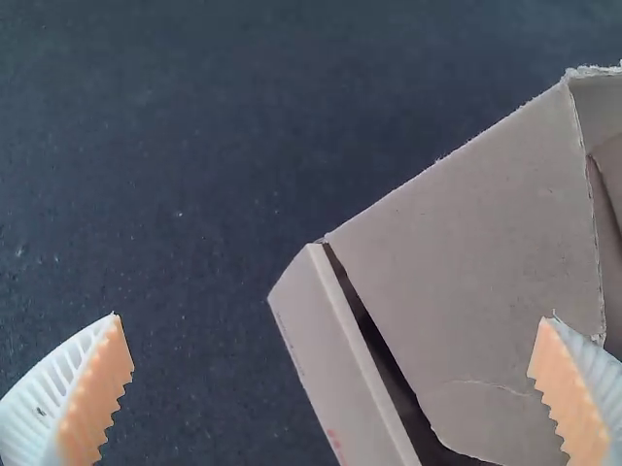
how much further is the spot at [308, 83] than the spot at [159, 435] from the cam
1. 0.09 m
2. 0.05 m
1.
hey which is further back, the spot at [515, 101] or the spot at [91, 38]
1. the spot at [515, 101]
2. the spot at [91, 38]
1.
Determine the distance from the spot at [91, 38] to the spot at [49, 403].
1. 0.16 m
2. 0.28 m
2.
